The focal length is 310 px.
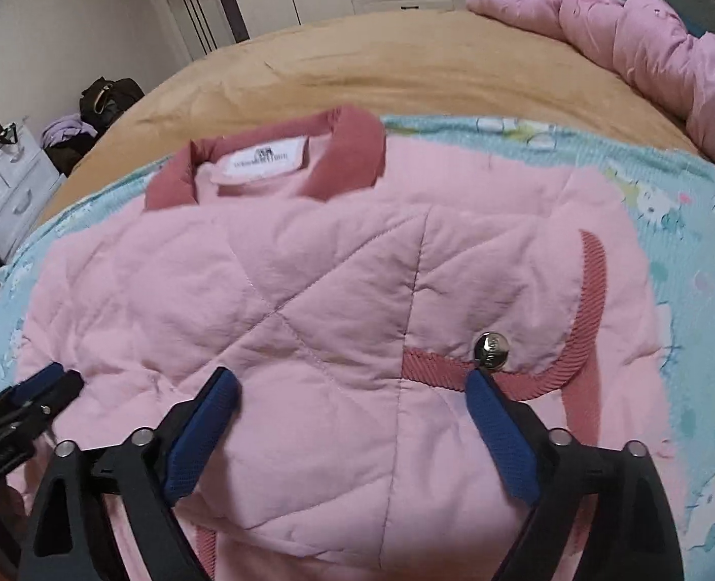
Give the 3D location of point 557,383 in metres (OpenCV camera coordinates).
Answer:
(0.070, 0.032, 0.089)

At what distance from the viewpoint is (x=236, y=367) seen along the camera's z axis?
10.4 cm

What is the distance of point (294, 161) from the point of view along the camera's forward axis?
0.243 m

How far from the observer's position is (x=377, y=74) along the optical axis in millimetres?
397

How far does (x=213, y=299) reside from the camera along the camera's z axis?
112mm

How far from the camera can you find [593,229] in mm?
125

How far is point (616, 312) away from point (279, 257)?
0.491 feet

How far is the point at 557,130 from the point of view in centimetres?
25.5

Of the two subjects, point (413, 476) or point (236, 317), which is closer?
point (413, 476)

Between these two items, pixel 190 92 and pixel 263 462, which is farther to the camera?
pixel 190 92

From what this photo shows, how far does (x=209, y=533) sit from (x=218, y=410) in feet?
0.176

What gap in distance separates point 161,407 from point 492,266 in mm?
136

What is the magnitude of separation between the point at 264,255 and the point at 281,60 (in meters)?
0.727

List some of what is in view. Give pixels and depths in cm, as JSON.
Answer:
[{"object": "silver snap button", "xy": [491, 349], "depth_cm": 9.7}, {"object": "jacket", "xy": [303, 286], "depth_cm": 11.1}]

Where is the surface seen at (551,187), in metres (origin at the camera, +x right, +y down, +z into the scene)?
(0.112, -0.059, 0.146)

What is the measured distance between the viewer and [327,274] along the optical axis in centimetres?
11.2

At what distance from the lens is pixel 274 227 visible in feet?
0.410
